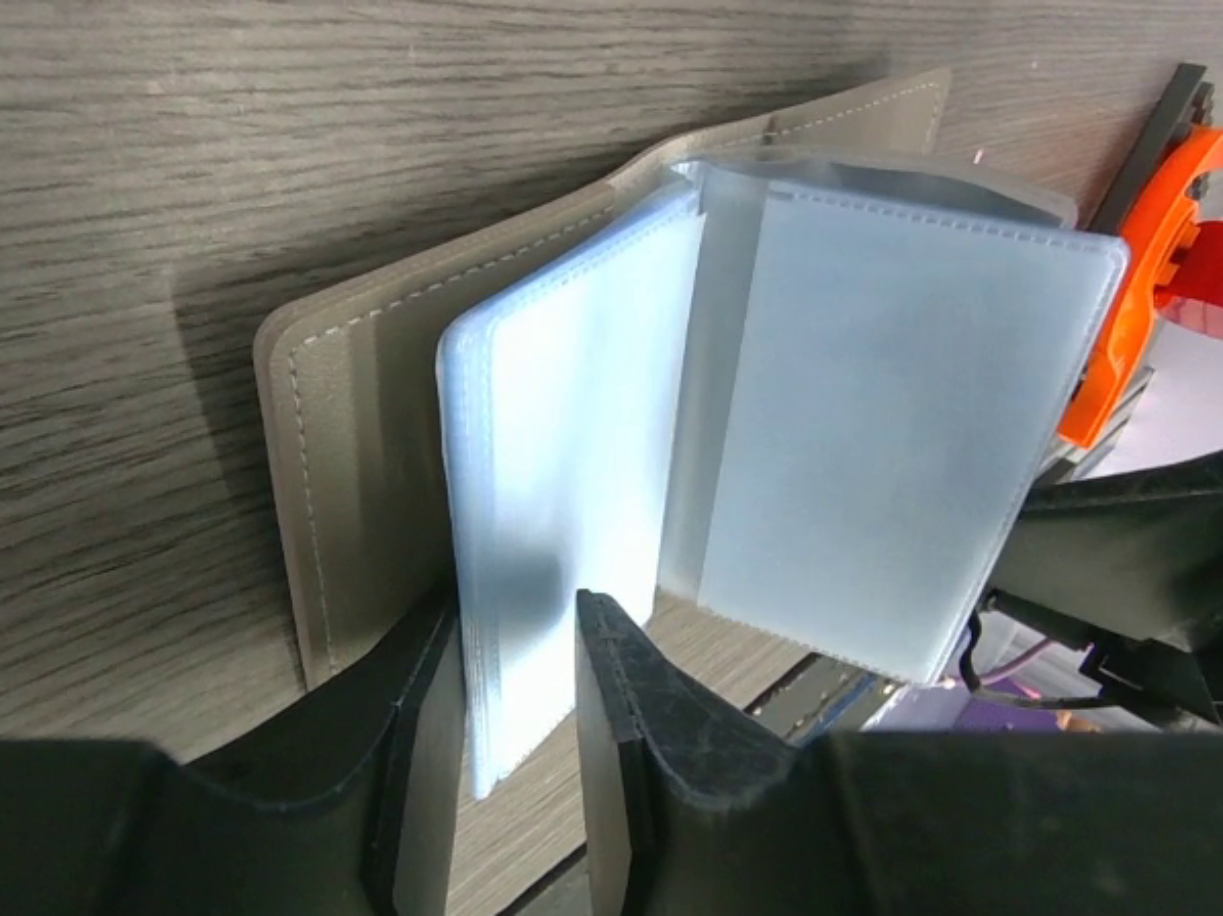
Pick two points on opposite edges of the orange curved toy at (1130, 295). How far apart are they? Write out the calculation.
Actual span ≈ 15.3 cm
Edge pixels: (1061, 435), (1213, 129)
Span in pixels = sqrt((1213 - 1061)^2 + (435 - 129)^2) = 342 px
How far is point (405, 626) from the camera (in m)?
0.123
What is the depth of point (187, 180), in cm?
9.1
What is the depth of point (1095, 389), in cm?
42.0
